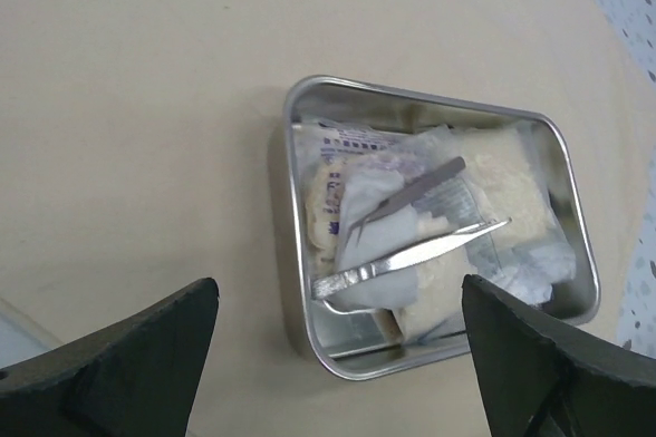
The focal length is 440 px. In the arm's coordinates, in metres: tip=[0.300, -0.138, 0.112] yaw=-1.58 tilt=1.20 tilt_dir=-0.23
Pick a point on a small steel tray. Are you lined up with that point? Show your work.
Small steel tray: at (350, 343)
Where the gripper would land if lowered vertically: (253, 305)
Offset right in the image ≈ 0.059 m
Offset up in the image ≈ -0.019 m
Image right, in the arm's axes = (cos(yaw), sin(yaw)) = (cos(-1.58), sin(-1.58)) = (-0.009, -1.000)
Image up, in the arm's axes = (-sin(yaw), cos(yaw)) = (1.000, -0.009)
Move = offset right · image right + offset up · image up = 0.059 · (-0.009, -1.000) + (-0.019) · (1.000, -0.009) = (-0.020, -0.059) m
New position = tip + move = (0.300, -0.138) + (-0.020, -0.059) = (0.280, -0.197) m
Length of the move = √((-0.020)² + (-0.059)²) = 0.062 m
Lined up (within 0.02 m)? 0.062 ≥ 0.02, so no
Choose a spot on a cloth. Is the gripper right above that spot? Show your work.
Cloth: at (137, 124)
Where the gripper would land if lowered vertically: (253, 305)
Offset right in the image ≈ -0.069 m
Offset up in the image ≈ 0.089 m
Image right, in the arm's axes = (cos(yaw), sin(yaw)) = (cos(-1.58), sin(-1.58)) = (-0.009, -1.000)
Image up, in the arm's axes = (-sin(yaw), cos(yaw)) = (1.000, -0.009)
Move = offset right · image right + offset up · image up = -0.069 · (-0.009, -1.000) + 0.089 · (1.000, -0.009) = (0.090, 0.068) m
New position = tip + move = (0.300, -0.138) + (0.090, 0.068) = (0.390, -0.070) m
Length of the move = √(0.090² + 0.068²) = 0.113 m
Lined up (within 0.02 m)? 0.113 ≥ 0.02, so no
